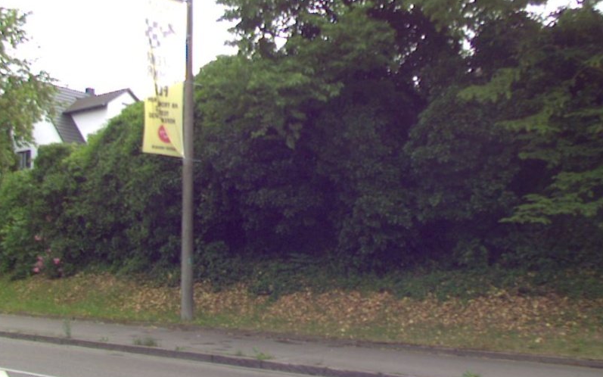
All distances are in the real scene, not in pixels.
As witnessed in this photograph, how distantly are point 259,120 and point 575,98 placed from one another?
6.23m

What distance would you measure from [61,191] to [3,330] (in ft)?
19.9

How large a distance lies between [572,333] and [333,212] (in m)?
7.14

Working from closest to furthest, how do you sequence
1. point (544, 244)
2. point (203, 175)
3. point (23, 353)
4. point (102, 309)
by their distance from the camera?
1. point (23, 353)
2. point (544, 244)
3. point (203, 175)
4. point (102, 309)

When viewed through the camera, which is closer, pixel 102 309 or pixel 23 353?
pixel 23 353

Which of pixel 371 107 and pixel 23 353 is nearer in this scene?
pixel 23 353

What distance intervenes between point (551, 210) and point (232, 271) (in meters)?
7.91

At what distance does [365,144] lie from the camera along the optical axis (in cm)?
1665

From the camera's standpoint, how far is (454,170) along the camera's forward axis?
48.2ft

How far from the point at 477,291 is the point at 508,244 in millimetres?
1114

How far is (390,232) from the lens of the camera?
15930 millimetres

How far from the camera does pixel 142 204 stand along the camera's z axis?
19.8m

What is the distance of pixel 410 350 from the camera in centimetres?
1298

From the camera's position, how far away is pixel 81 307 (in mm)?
20192

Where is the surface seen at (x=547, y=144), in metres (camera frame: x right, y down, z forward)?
(4.52, -0.76, 14.13)

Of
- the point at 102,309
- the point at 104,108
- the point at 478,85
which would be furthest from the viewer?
the point at 104,108

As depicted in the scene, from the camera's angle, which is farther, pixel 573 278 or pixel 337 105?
pixel 337 105

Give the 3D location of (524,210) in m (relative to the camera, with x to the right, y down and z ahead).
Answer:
(4.44, 0.44, 15.21)

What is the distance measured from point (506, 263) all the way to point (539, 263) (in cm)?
80

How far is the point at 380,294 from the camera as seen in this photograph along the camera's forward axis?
16.4m

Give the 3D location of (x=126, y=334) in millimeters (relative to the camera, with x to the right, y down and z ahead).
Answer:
(-3790, 3058, 16041)

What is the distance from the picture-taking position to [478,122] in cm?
1401

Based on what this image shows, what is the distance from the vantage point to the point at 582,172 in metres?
13.0
